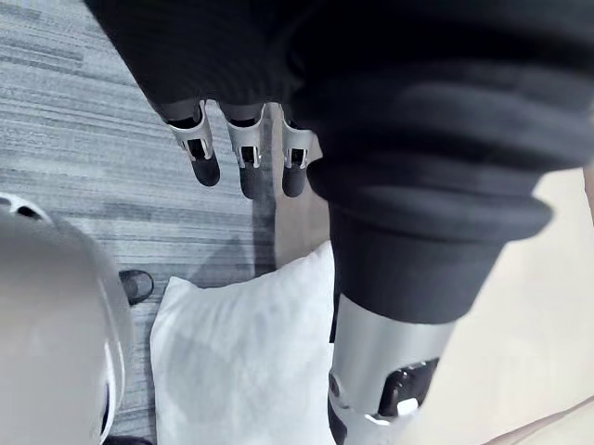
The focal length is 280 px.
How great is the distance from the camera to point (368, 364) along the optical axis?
71 mm

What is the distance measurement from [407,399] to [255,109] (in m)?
0.114

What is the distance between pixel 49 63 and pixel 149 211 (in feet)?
1.138

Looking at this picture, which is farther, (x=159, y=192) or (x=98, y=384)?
(x=159, y=192)

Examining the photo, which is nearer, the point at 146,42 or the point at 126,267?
the point at 146,42

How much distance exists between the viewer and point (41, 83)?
1.766 feet

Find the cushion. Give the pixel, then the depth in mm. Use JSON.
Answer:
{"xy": [242, 362], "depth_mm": 341}

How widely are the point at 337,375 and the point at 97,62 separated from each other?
0.774m

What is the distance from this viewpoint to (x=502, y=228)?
0.056 meters

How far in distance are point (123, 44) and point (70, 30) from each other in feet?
2.497

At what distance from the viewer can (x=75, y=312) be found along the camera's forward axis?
130 millimetres

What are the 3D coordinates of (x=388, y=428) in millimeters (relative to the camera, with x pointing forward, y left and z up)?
(77, -23, -55)

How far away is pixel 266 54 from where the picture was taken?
0.208 feet

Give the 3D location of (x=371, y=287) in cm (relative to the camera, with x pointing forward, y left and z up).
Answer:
(6.5, -1.6, -1.3)

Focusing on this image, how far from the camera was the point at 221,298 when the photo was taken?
45.3 cm

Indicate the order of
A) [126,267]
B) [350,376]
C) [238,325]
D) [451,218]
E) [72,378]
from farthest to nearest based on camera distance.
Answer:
1. [126,267]
2. [238,325]
3. [72,378]
4. [350,376]
5. [451,218]

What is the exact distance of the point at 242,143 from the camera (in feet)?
0.485

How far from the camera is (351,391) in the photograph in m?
0.077
